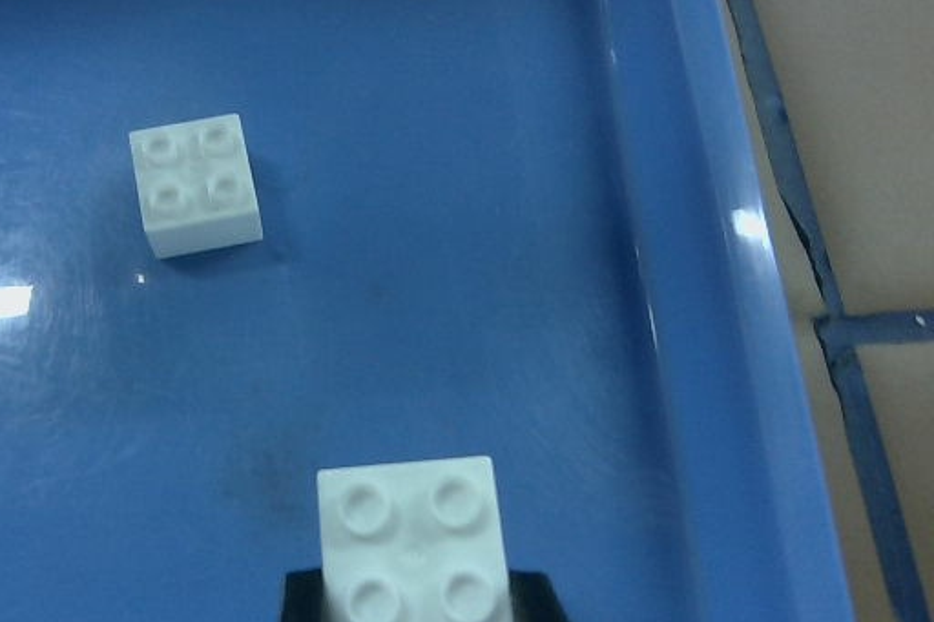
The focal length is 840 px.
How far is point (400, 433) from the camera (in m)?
0.23
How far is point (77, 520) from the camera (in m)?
0.22
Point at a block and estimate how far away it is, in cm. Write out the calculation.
Position in the image: (413, 546)
Opposite edges: (324, 564), (502, 548)
Span in the image = √((502 − 324)² + (564 − 548)²) = 179 px
Physical span ≈ 3.1 cm
Depth = focal length × physical span ÷ span in the image = 840 × 3.1 ÷ 179 = 14.5 cm
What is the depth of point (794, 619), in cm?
19.7
